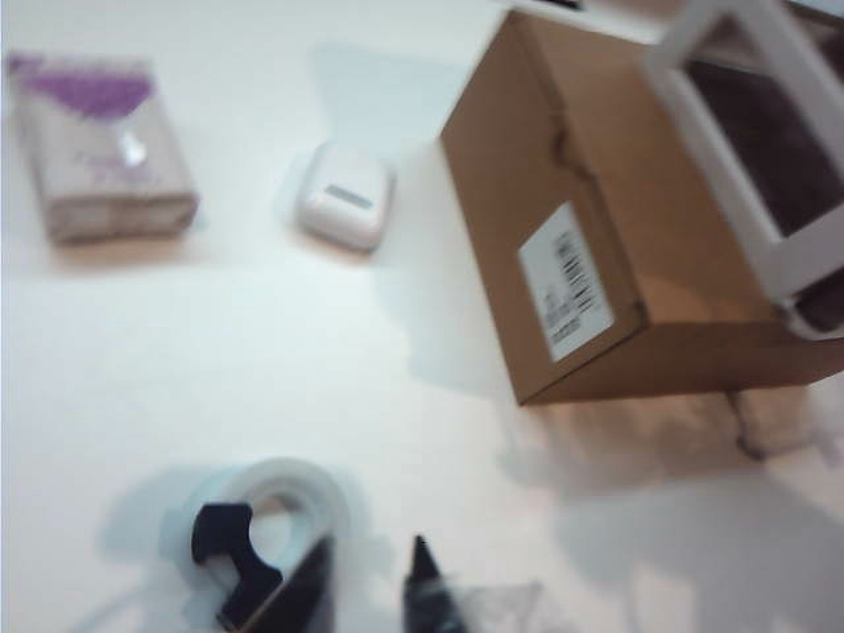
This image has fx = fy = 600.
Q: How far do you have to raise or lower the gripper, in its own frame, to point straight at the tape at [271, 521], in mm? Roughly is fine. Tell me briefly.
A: You'd move 94 mm down.
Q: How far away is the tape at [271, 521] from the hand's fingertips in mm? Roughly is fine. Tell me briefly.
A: The fingertips are 141 mm from the tape at [271, 521].
